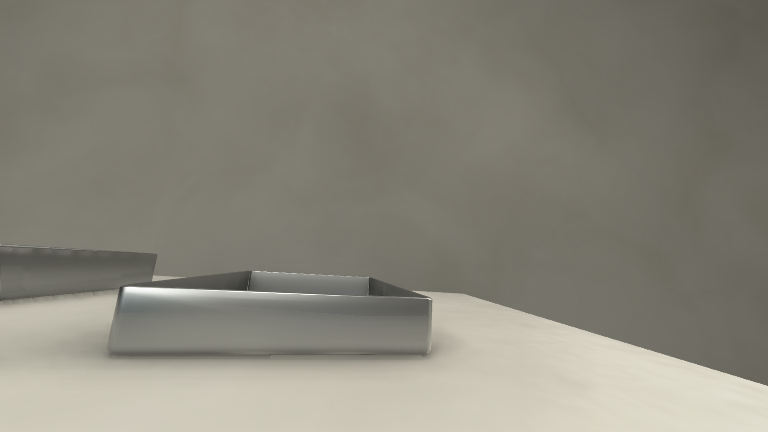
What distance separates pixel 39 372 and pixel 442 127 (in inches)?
38.00

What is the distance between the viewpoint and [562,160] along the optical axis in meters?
0.948

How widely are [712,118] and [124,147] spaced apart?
2.024 m

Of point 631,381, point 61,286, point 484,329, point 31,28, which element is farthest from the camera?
point 31,28

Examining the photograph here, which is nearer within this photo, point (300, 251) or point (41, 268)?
point (41, 268)

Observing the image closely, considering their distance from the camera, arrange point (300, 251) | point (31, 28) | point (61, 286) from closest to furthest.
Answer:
1. point (61, 286)
2. point (300, 251)
3. point (31, 28)

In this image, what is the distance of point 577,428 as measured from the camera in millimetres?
101

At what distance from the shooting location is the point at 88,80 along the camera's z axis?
890 mm

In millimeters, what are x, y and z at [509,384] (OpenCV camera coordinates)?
(62, 84, 137)

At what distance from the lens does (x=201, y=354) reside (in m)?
0.152

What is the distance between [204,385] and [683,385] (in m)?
0.242

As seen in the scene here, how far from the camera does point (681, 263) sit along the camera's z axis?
2.990 feet

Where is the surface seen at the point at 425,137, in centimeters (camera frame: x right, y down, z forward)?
(14.0, -26.4, 93.0)

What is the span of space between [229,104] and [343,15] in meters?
0.512

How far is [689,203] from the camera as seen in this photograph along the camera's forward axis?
0.951 m

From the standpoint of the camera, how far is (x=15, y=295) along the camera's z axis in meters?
0.264

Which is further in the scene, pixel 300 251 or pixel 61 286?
pixel 300 251

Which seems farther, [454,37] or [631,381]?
[454,37]

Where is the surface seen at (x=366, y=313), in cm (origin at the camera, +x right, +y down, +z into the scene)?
(-1.1, 6.0, 17.0)

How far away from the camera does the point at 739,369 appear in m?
0.863

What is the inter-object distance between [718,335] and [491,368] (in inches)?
49.82

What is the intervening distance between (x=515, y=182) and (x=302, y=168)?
2.301 feet

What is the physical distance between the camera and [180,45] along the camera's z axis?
93.1 cm
